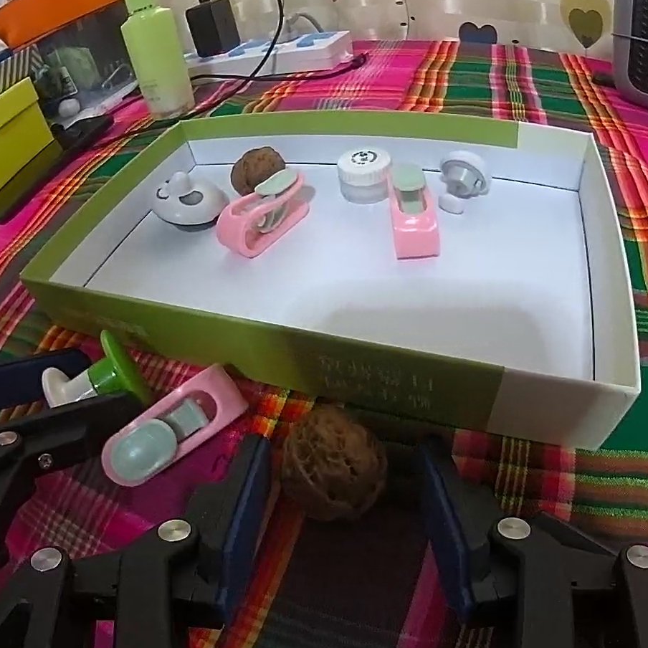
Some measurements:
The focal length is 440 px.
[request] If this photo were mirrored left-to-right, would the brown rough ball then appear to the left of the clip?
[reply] yes
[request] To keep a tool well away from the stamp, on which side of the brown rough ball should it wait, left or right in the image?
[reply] right
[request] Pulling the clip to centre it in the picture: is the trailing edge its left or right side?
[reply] left
